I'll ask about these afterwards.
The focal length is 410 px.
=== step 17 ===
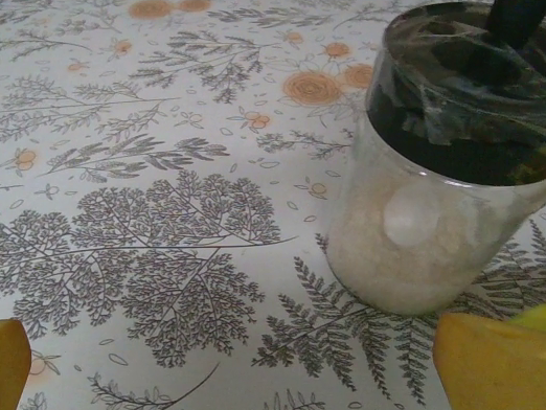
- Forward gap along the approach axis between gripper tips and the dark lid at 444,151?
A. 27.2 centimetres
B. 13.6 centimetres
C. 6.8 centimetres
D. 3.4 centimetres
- D. 3.4 centimetres
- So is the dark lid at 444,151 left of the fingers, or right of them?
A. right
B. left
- A. right
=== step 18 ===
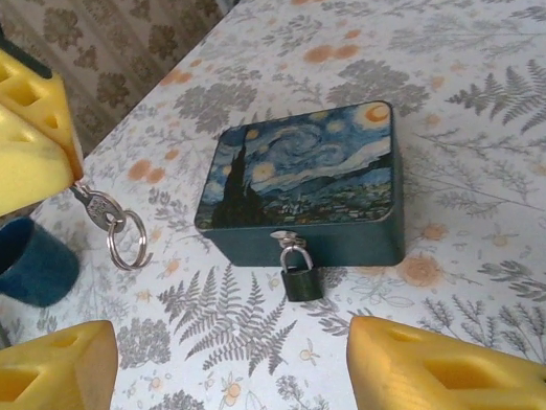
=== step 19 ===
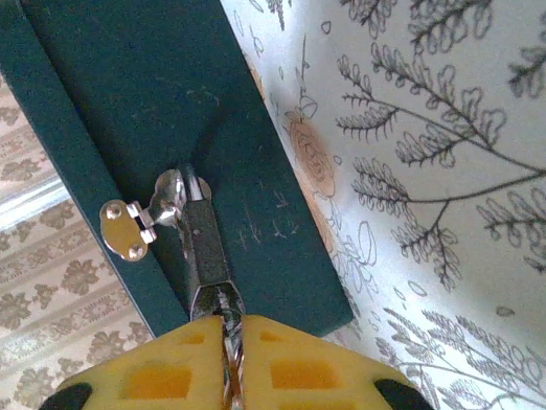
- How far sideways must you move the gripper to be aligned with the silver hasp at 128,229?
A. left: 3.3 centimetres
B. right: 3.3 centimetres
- A. left: 3.3 centimetres
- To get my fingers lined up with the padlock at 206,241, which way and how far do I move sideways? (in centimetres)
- left: 0.6 centimetres
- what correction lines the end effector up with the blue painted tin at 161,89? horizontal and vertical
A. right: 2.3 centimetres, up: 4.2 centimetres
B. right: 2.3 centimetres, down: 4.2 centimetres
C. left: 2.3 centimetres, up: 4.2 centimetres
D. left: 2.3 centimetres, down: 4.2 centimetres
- C. left: 2.3 centimetres, up: 4.2 centimetres
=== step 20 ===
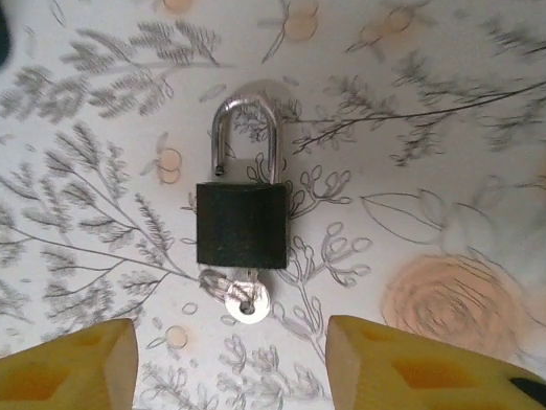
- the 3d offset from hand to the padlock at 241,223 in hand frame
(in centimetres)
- right: 0.4 centimetres, up: 0.3 centimetres, forward: 4.6 centimetres
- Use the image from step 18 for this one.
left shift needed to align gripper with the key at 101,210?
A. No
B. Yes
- B. Yes
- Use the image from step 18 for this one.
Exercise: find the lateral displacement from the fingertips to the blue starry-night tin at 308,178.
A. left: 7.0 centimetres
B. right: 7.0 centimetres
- B. right: 7.0 centimetres
